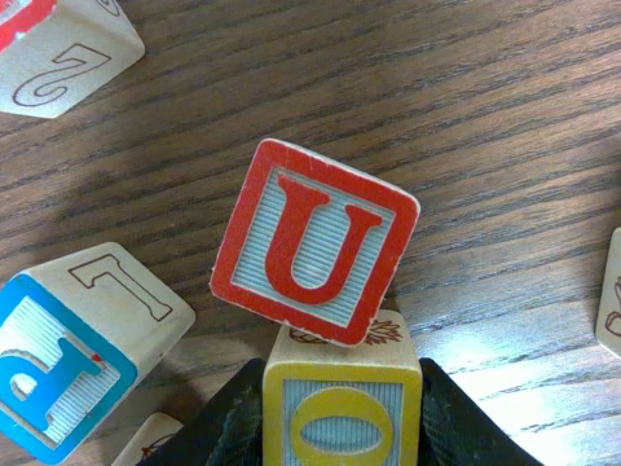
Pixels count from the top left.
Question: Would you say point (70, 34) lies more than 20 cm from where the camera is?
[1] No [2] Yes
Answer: [1] No

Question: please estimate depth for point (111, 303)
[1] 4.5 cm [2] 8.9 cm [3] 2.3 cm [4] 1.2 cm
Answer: [2] 8.9 cm

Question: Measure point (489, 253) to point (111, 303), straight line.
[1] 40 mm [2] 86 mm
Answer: [2] 86 mm

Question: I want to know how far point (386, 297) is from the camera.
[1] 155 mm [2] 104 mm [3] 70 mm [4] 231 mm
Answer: [2] 104 mm

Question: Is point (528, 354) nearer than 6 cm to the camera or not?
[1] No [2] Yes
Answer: [1] No

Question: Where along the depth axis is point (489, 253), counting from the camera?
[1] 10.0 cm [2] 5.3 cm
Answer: [1] 10.0 cm

